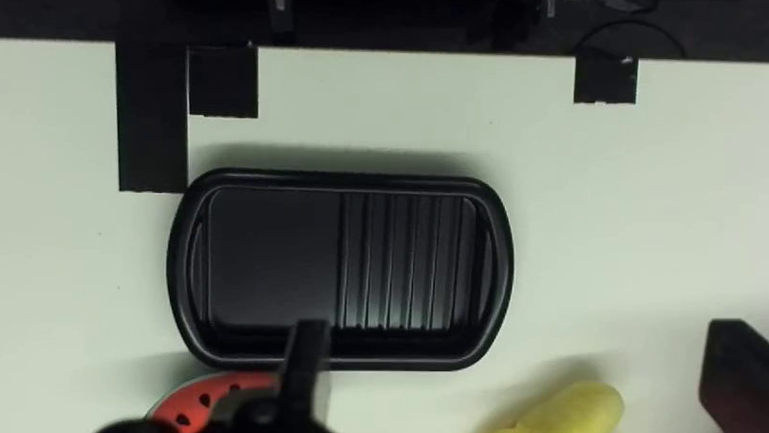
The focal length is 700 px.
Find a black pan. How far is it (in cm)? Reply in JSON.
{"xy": [337, 267], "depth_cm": 54.4}
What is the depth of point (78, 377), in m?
0.549
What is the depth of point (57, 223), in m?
0.525
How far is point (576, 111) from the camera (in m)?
0.545
